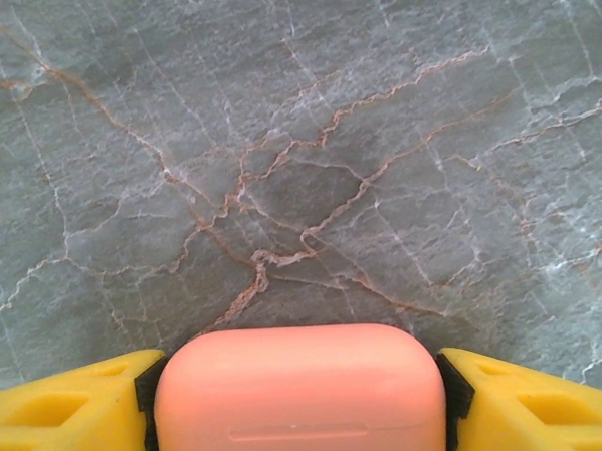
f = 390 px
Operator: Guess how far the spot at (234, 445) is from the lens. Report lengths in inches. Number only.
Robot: 2.9
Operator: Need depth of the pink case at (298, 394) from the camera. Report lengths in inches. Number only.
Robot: 2.9
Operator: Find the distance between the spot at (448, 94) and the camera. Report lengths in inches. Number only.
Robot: 3.4
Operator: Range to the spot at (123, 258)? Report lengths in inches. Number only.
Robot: 3.6
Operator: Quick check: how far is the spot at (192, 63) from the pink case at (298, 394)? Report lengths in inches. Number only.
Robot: 2.9
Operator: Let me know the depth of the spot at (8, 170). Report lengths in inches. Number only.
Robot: 3.6
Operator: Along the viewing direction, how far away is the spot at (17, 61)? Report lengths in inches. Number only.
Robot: 3.4
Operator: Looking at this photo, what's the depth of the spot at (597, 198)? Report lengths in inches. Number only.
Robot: 3.4
